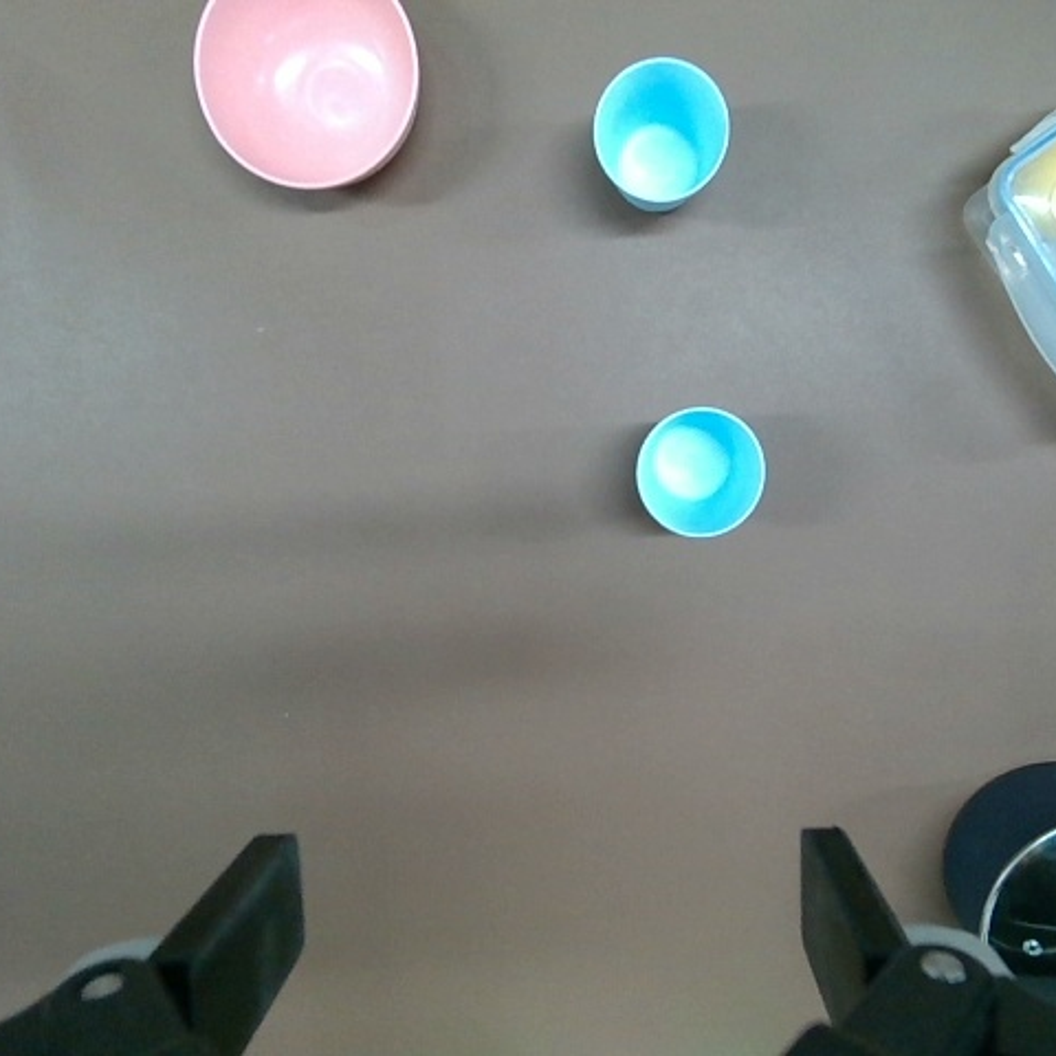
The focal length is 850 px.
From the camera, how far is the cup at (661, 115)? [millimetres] Maybe 544mm.
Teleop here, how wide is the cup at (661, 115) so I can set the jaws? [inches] About 3.3in across.
